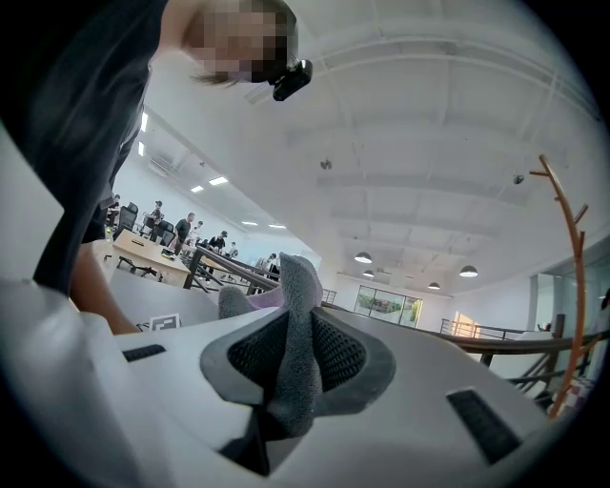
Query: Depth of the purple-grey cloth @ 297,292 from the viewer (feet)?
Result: Roughly 0.3 feet.
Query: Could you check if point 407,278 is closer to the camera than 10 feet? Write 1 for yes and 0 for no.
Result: 0
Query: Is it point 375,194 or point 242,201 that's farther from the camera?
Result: Point 242,201.
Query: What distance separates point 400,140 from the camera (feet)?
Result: Roughly 6.2 feet.
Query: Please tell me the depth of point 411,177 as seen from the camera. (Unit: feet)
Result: Roughly 8.2 feet.
